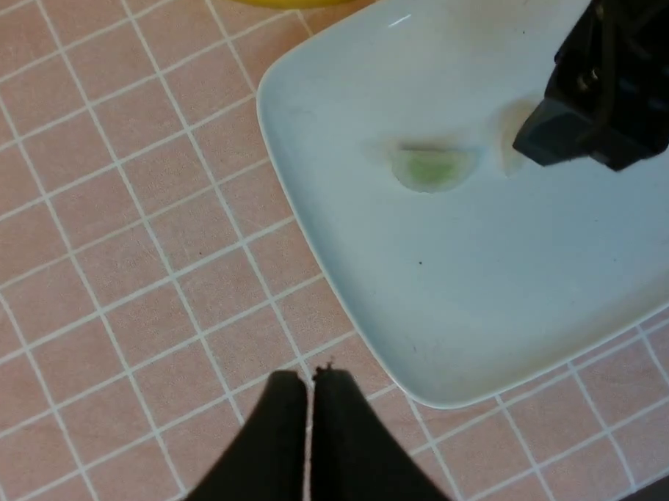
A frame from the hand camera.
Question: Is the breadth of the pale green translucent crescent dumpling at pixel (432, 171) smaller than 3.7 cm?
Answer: Yep

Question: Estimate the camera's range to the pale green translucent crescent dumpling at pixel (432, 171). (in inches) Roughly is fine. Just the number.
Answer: 15

